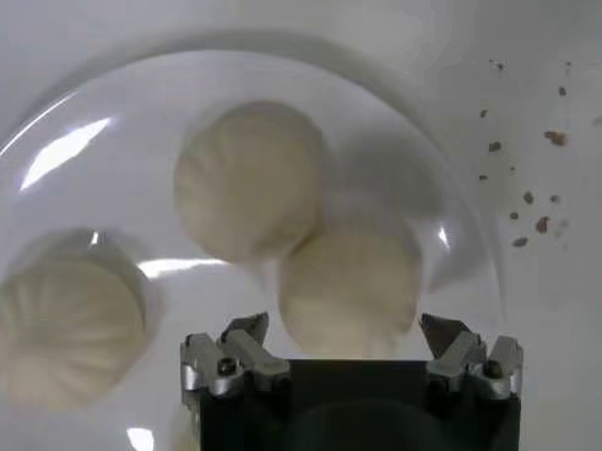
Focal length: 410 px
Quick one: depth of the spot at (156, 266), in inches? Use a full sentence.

The camera sees the spot at (156, 266) at a depth of 9.8 in.

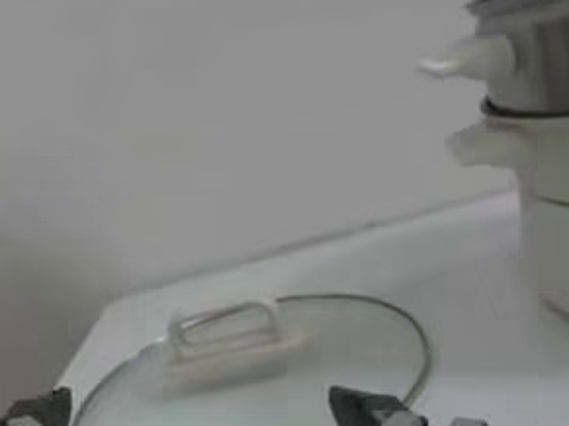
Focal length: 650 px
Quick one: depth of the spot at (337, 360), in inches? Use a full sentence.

The camera sees the spot at (337, 360) at a depth of 20.1 in.

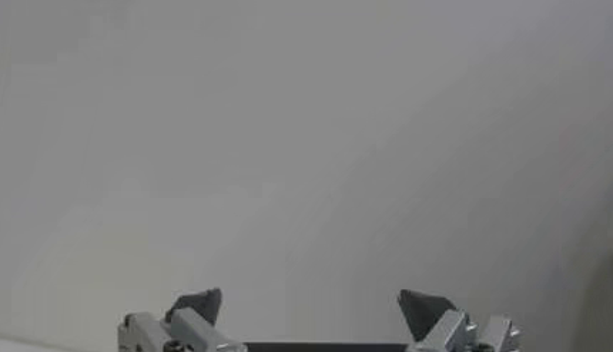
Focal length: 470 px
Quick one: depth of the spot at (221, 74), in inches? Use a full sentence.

The camera sees the spot at (221, 74) at a depth of 23.2 in.

